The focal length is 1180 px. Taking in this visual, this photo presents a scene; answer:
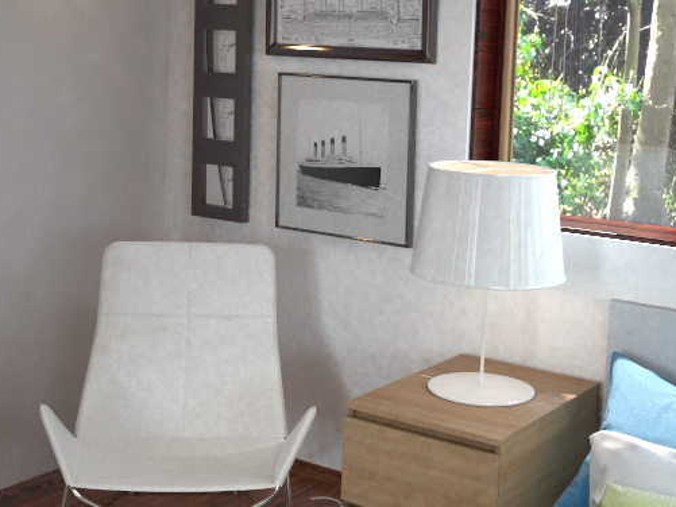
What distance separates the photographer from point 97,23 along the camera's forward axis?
3.73 metres

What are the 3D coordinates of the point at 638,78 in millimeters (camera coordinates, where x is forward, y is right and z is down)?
(3240, 836, -486)

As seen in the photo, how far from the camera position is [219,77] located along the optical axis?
385 cm

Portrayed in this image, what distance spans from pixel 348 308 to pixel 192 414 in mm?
620

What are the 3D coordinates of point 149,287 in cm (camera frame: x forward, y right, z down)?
(347, -55, 10)

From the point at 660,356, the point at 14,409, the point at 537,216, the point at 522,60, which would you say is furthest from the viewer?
the point at 14,409

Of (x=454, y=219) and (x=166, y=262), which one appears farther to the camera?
(x=166, y=262)

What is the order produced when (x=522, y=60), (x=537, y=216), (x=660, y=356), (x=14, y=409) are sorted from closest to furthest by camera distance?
(x=537, y=216)
(x=660, y=356)
(x=522, y=60)
(x=14, y=409)

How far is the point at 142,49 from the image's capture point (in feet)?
12.8

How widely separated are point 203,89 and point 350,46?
59 centimetres

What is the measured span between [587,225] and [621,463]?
0.82m

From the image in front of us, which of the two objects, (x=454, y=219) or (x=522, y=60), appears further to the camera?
(x=522, y=60)

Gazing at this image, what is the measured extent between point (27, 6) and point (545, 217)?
66.5 inches

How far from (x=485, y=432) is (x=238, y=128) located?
1476 mm

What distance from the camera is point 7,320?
3618 millimetres

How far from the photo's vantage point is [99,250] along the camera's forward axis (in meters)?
3.89

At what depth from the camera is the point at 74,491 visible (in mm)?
2887

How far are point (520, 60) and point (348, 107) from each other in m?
0.54

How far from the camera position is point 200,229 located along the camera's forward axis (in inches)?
159

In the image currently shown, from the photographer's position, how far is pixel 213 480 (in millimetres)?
2990

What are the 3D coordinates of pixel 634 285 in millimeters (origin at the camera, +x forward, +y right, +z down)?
(3184, 796, 82)

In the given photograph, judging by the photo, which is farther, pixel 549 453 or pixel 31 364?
pixel 31 364

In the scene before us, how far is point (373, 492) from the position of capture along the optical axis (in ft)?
9.77
